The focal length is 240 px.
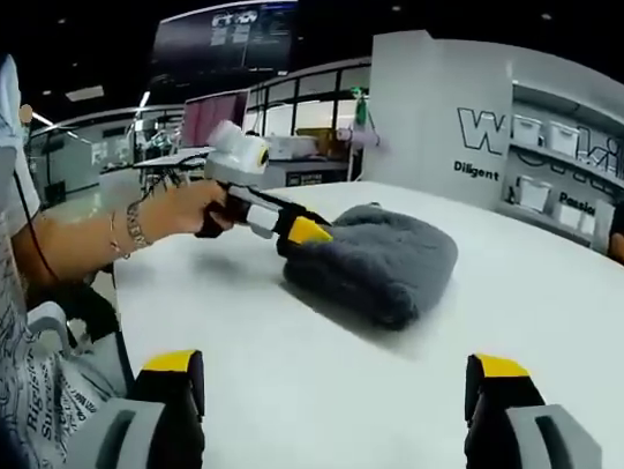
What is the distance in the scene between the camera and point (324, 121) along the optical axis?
391.3cm

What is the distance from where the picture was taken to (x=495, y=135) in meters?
1.87

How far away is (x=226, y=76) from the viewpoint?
0.73 m

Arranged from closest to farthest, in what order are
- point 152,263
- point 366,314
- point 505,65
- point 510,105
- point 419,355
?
point 419,355 < point 366,314 < point 152,263 < point 510,105 < point 505,65

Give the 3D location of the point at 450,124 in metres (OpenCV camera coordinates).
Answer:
(1.500, -1.247, 2.186)

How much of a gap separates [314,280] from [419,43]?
3207 mm

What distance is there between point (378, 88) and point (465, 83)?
3.513 ft

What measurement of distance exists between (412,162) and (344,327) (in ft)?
9.11

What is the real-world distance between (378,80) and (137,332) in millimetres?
3230

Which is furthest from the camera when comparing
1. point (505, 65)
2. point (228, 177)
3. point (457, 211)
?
point (505, 65)

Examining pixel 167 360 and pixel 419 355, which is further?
pixel 419 355

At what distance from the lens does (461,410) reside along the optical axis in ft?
0.40

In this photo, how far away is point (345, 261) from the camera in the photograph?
0.24 meters

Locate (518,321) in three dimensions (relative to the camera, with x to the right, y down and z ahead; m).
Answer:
(0.258, 0.110, 0.210)

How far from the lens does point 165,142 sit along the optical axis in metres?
3.70

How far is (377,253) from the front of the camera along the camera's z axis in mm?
235

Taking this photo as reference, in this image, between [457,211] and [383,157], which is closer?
[457,211]

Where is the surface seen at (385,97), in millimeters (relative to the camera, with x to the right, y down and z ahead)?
(859, -1681, 2537)

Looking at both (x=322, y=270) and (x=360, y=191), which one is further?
(x=360, y=191)

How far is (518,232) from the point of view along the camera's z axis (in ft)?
1.97

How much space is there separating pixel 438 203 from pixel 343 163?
2029 millimetres

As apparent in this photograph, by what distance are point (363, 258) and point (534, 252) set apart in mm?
565

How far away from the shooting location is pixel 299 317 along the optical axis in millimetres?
239
